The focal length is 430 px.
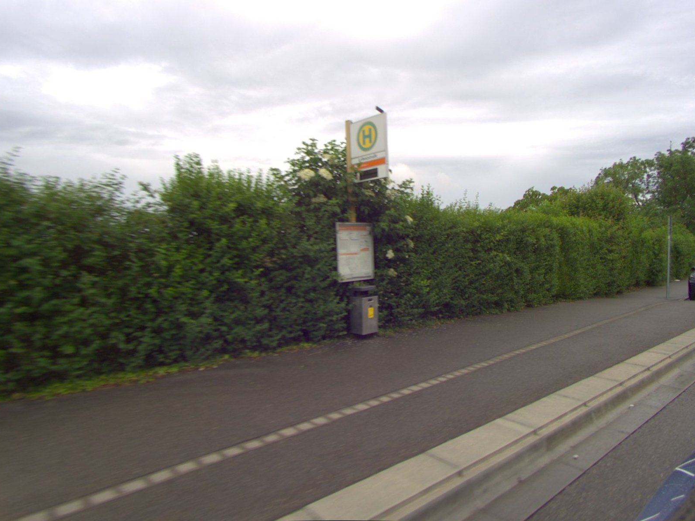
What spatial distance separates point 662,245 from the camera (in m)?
20.9

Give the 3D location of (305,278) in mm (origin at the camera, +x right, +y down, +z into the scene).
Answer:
(-585, 248, 5992)

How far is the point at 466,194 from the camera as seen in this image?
10330mm

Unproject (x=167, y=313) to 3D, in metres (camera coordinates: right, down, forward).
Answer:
(-2.05, 0.58, 4.90)

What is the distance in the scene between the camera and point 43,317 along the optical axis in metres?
4.15

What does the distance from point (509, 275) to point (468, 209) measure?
70.0 inches

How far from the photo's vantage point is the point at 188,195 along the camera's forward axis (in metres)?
4.99

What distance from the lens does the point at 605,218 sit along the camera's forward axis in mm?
14677

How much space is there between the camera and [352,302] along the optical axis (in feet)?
21.7

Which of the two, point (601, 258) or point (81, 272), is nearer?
point (81, 272)

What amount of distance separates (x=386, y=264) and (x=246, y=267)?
2698mm

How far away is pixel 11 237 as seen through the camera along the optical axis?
375 cm

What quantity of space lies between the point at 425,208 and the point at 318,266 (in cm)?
262

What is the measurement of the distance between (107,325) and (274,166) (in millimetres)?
3599

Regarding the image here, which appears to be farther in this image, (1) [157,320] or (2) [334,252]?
(2) [334,252]

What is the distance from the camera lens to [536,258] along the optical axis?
10.6 m

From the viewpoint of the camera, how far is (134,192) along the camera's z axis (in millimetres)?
5002

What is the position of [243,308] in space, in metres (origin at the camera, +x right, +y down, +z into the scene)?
(-1.38, 0.61, 5.71)

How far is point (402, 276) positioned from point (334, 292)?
142cm

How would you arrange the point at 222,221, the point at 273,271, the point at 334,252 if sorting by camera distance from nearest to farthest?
the point at 222,221 < the point at 273,271 < the point at 334,252

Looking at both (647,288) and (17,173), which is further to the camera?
(647,288)

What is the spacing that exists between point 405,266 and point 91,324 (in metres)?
4.81

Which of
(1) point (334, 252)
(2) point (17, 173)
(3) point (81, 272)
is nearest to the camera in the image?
(2) point (17, 173)
